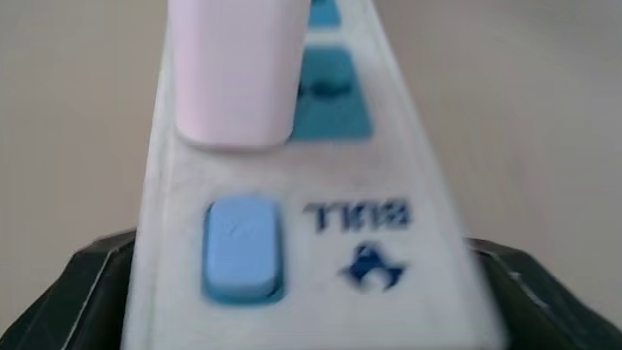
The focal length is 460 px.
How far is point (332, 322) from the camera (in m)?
0.067
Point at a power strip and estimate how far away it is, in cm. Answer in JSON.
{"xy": [306, 283], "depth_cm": 7.1}
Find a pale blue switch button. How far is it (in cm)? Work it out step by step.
Position in the image: (244, 274)
Edges: (204, 249), (280, 249)
Size in the image = 280 - 204 = 76 px
Actual size: about 1.2 cm
Distance = focal length * actual size / size in the image = 460 * 1.2 / 76 = 7.3 cm
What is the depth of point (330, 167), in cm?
8.3
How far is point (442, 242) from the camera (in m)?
0.074
